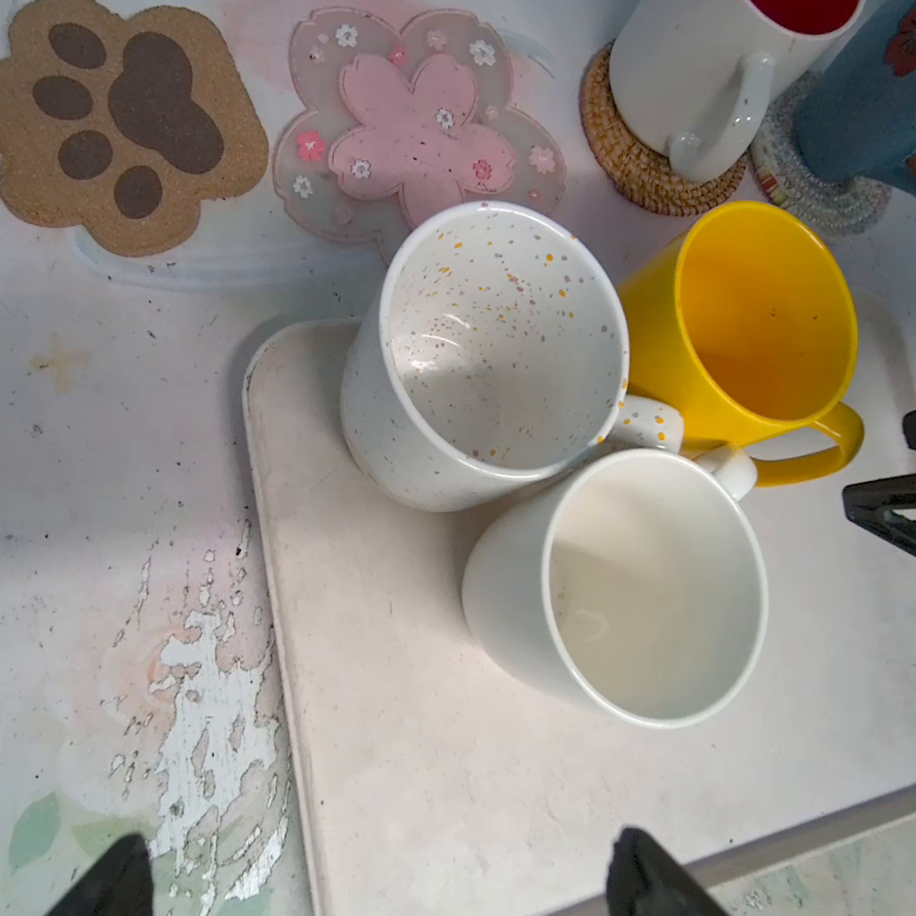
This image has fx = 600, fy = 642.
Operator: Operator question: is the speckled mug seen at x=492, y=355 to the gripper's left in this view?
1: Yes
2: No
Robot: 2
Operator: How much should the claw move across and up or down to aim at the plain white mug seen at x=700, y=76?
1: 15.2 centimetres to the right / 12.5 centimetres down
2: 15.2 centimetres to the left / 12.5 centimetres up
3: 15.2 centimetres to the right / 12.5 centimetres up
4: 15.2 centimetres to the left / 12.5 centimetres down
Robot: 3
Operator: Please report the left/right offset of the bare pink flower coaster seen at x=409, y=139 from the gripper.
Robot: 1.4 centimetres to the right
